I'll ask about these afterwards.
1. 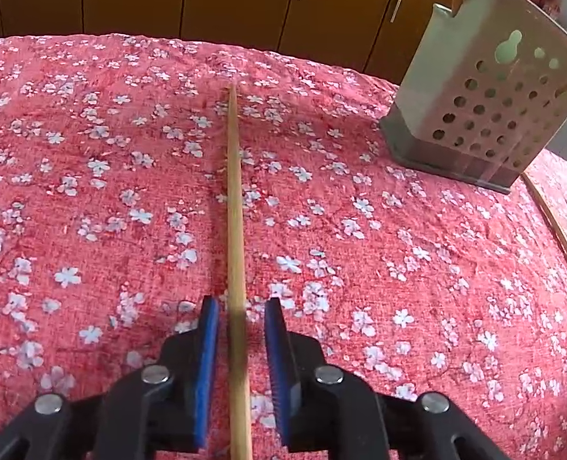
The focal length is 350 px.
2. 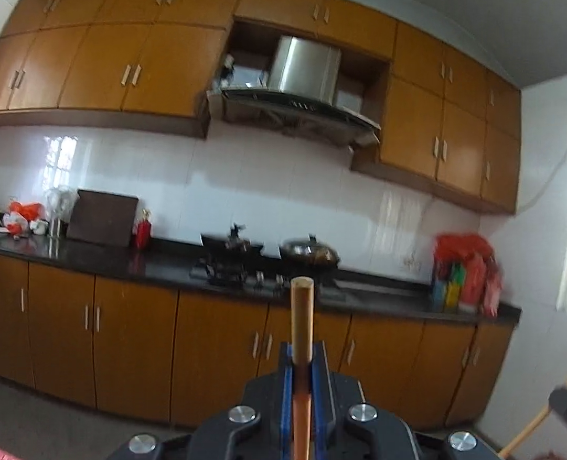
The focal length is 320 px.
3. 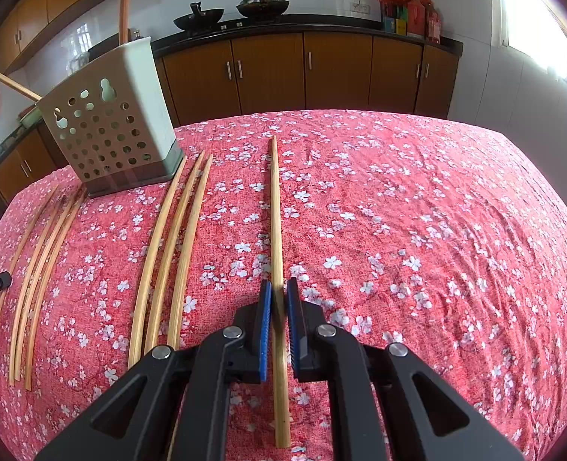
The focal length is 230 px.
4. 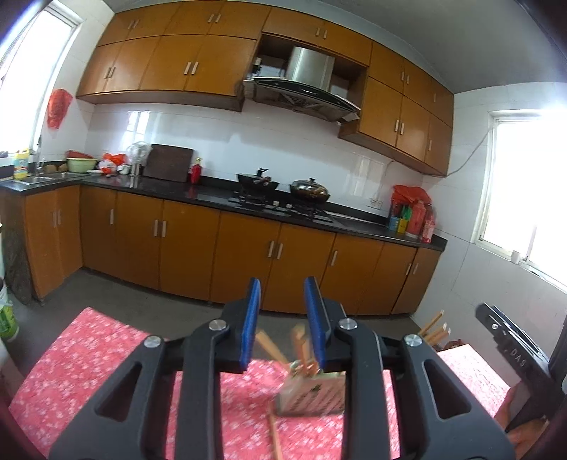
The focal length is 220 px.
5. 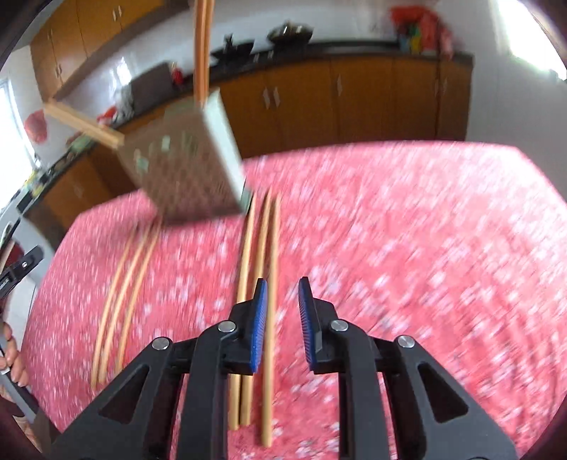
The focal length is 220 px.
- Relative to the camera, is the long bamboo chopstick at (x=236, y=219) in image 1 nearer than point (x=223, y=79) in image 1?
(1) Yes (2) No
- (1) Yes
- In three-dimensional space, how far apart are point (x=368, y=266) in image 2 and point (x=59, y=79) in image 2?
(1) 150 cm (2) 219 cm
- (2) 219 cm
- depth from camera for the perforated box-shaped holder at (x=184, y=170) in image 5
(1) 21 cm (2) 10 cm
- (1) 21 cm
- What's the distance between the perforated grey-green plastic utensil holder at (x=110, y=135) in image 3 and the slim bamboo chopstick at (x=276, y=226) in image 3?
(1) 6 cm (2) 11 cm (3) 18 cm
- (3) 18 cm
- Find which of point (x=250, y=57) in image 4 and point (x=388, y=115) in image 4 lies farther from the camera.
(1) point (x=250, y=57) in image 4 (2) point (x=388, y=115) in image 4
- (2) point (x=388, y=115) in image 4
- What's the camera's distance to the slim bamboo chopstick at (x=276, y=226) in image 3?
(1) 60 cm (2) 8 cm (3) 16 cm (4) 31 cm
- (3) 16 cm
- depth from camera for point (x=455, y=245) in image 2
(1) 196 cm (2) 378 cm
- (1) 196 cm
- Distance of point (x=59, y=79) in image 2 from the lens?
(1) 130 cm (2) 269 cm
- (1) 130 cm
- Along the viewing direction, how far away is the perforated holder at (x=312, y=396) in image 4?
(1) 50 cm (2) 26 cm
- (2) 26 cm
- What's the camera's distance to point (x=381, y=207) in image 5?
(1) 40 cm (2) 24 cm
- (2) 24 cm
